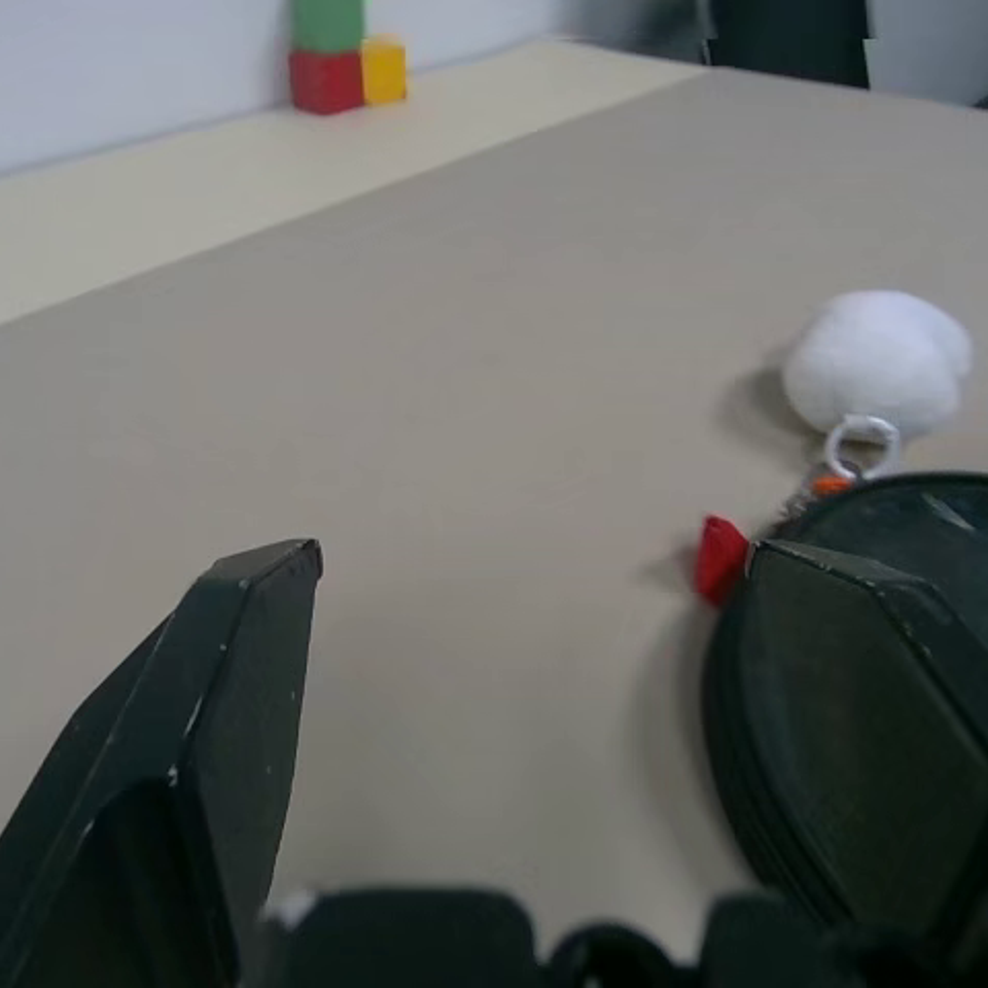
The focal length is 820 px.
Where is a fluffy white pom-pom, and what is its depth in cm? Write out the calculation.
Pixel: (879, 355)
Endpoints: (790, 356), (968, 369)
Apparent span = √((968 - 790)² + (369 - 356)²) = 178 px
True span ≈ 5.8 cm
Depth = focal length · true span / apparent span = 820 · 5.8 / 178 = 26.7 cm
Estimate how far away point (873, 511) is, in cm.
23.3
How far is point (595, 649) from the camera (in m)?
0.212
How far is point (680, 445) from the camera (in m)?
0.282
